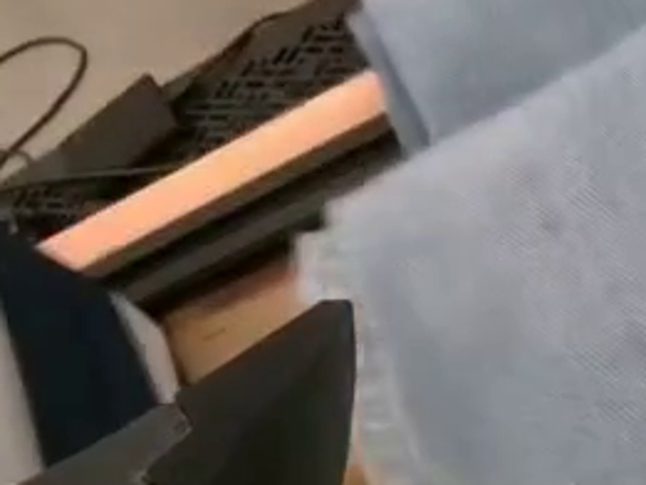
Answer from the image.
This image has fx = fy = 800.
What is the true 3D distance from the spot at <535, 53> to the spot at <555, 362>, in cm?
Close to 7.9 centimeters.
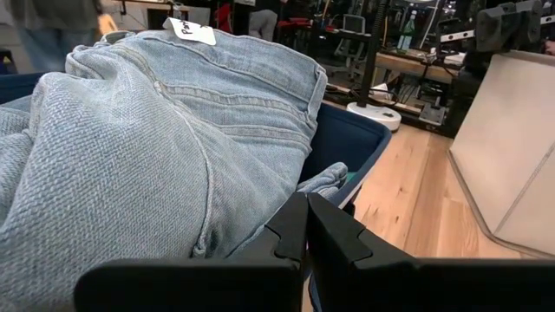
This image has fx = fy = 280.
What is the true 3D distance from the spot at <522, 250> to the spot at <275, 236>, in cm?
Close to 42.8 centimeters.
